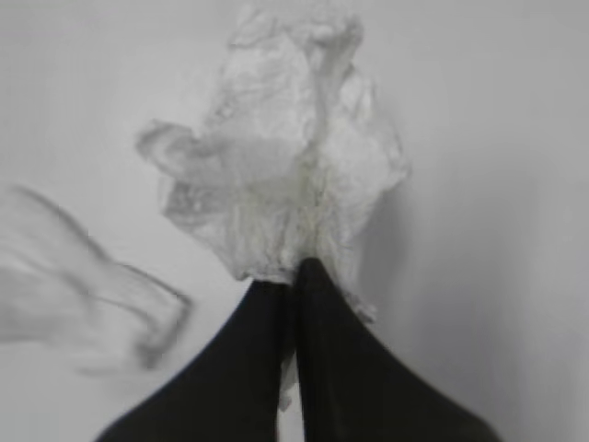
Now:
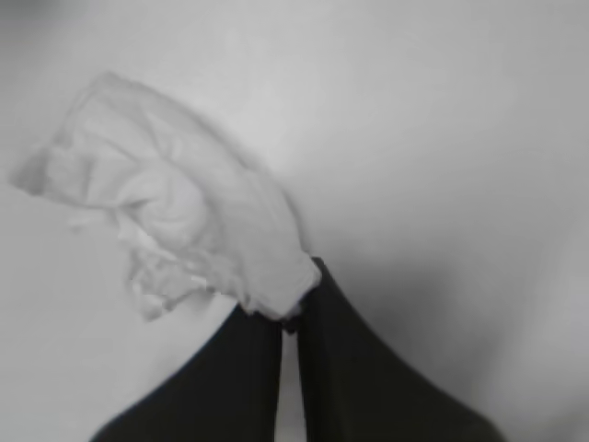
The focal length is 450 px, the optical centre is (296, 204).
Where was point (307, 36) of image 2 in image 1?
[108, 121]
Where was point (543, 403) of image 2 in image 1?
[388, 328]
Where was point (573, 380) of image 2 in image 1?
[403, 302]
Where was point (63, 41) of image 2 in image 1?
out of view
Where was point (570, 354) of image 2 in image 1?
[392, 283]
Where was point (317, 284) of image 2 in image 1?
on the gripper
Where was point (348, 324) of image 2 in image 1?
on the gripper
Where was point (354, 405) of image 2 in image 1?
on the gripper
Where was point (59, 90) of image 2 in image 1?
out of view
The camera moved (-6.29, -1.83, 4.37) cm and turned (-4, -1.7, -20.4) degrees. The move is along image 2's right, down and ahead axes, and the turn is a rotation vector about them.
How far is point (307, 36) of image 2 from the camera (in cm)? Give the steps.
Same point in image 1: (108, 121)
Lens distortion: small
Without the rotation = (108, 121) rotated by (4, 1.7, 20.4) degrees = (166, 31)
Disparity in x = 166 - 307 = -141 px
Pixels from centre = 166 - 296 = -130 px
Depth = (focal length * move right - pixels from centre * move ahead) / disparity = (450 * (-6.29) - (-130) * 4.37) / (-141) = (-2830.5 - (-568.1)) / (-141) = -2262.4 / (-141) = 16.0 cm
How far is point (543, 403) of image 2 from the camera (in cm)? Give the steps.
Same point in image 1: (388, 328)
Lens distortion: small
Without the rotation = (388, 328) rotated by (4, 1.7, 20.4) degrees = (357, 322)
Disparity in x = 357 - 543 = -186 px
Pixels from centre = 357 - 296 = 61 px
Depth = (focal length * move right - pixels from centre * move ahead) / disparity = (450 * (-6.29) - 61 * 4.37) / (-186) = (-2830.5 - 266.57) / (-186) = -3097.07 / (-186) = 16.7 cm
